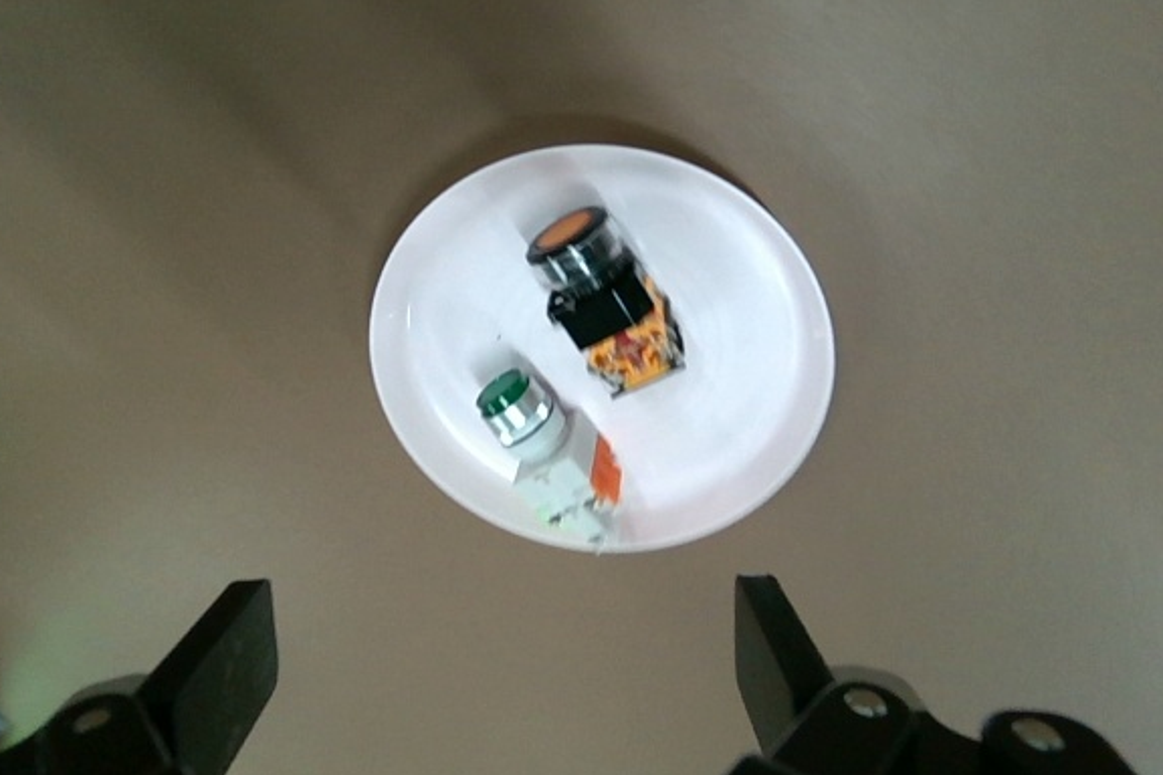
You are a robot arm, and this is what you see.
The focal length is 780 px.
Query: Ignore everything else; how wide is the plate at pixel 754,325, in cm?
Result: 18.6 cm
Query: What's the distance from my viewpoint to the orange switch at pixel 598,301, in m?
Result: 0.284 m
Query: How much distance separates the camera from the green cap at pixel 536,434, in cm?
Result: 31.5 cm
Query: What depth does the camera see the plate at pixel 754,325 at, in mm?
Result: 307 mm
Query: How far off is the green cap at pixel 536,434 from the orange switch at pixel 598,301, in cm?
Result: 6.6 cm
